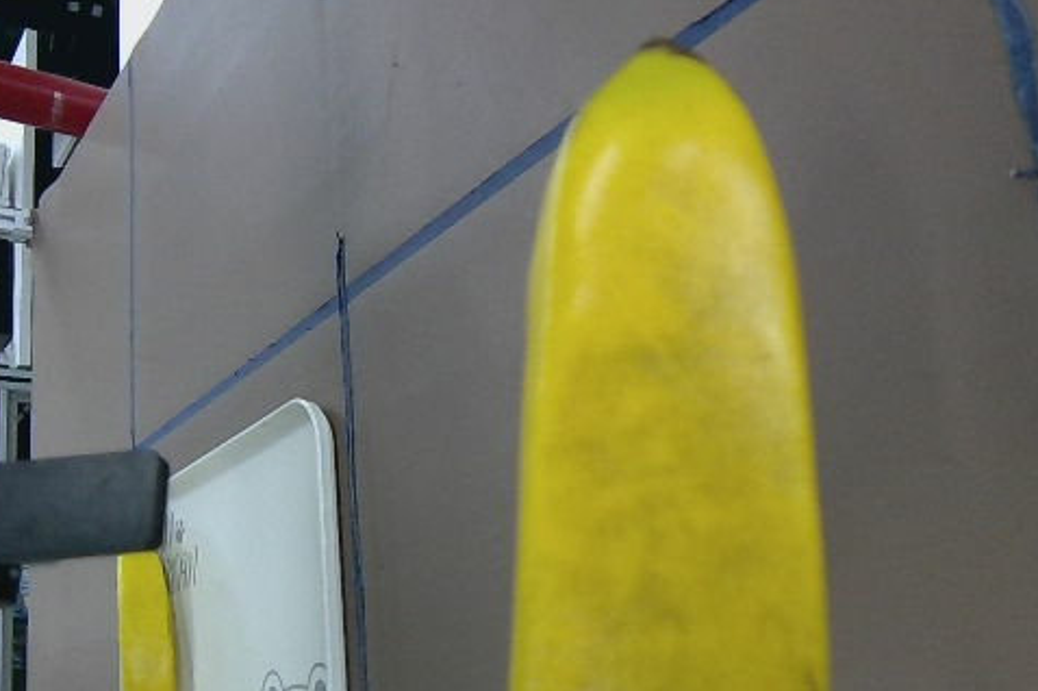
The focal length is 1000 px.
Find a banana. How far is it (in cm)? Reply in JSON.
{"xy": [672, 613], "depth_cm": 11.1}
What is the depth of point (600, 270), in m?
0.123
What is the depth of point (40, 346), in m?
1.208
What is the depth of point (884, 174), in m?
0.313
